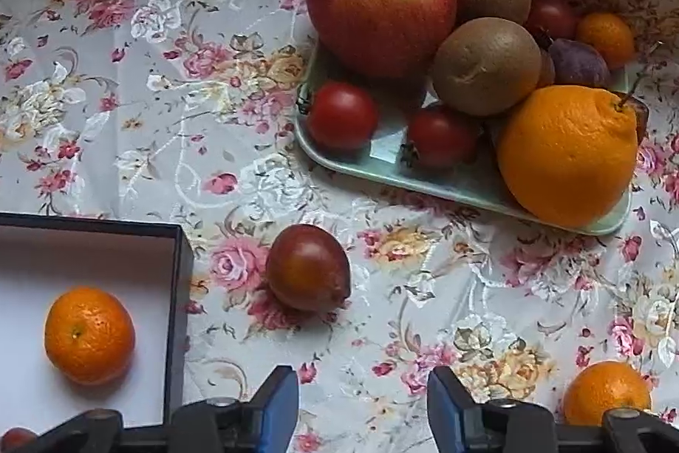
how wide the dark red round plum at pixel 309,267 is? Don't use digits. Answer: four centimetres
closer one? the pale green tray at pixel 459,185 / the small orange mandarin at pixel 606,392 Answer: the small orange mandarin
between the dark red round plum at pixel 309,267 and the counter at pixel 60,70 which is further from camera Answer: the counter
